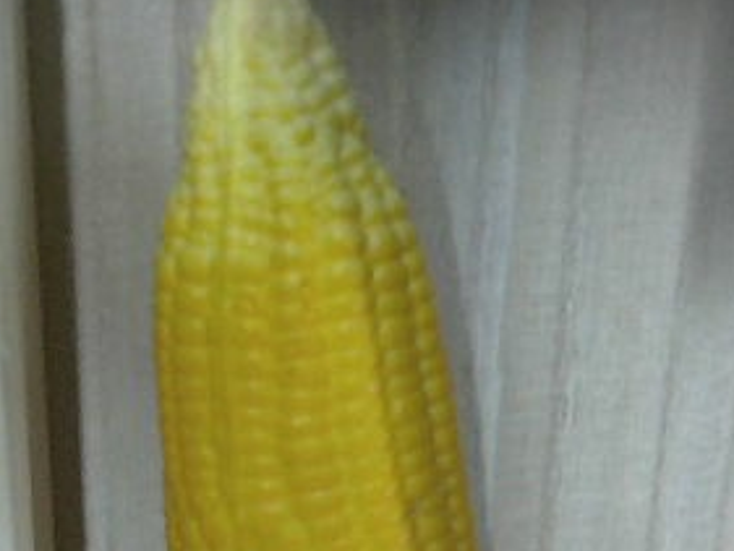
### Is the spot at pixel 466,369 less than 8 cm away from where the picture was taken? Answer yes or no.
no

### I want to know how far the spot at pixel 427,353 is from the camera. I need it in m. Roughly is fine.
0.17 m

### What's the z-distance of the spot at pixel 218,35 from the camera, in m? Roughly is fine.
0.16 m

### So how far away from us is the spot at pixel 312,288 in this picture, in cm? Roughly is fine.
16 cm

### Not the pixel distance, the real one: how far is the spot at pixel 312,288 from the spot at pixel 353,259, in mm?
7 mm

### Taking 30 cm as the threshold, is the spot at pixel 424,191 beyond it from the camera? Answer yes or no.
no

